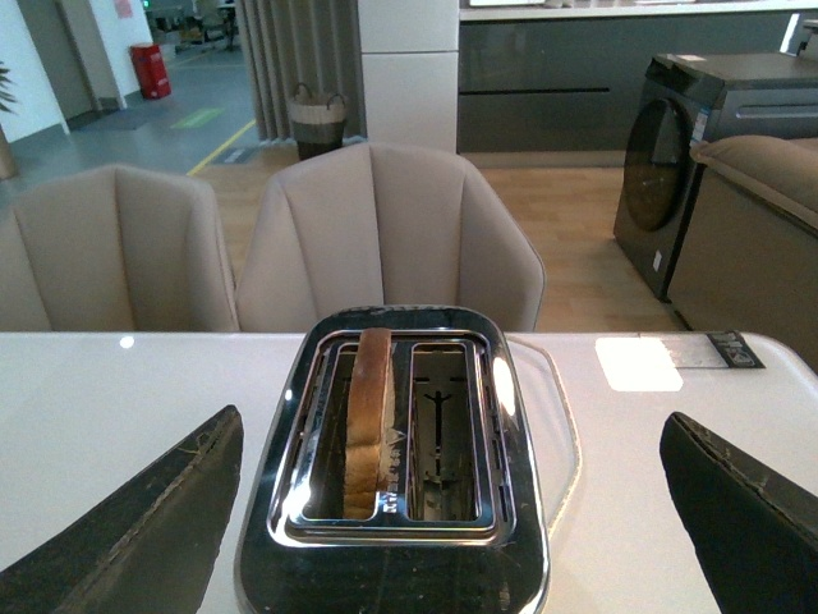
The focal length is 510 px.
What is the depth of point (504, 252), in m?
0.84
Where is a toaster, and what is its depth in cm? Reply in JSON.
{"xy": [513, 563], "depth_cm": 22.8}
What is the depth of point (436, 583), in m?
0.22
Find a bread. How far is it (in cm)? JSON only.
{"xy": [370, 417], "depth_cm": 27.0}
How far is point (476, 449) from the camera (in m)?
0.29
